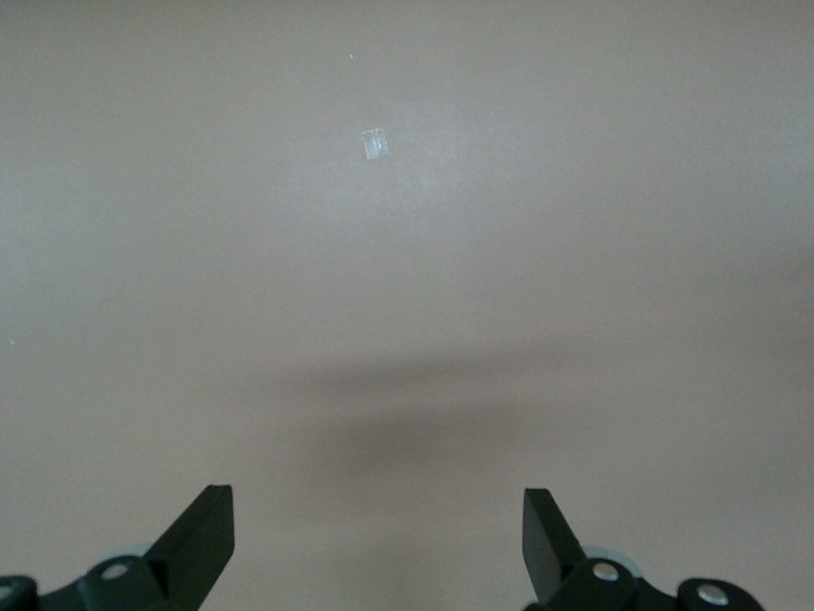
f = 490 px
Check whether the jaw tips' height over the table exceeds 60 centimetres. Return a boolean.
False.
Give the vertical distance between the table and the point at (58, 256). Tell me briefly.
It's 0.0 centimetres up.
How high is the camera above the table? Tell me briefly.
The camera is at 54.8 centimetres.
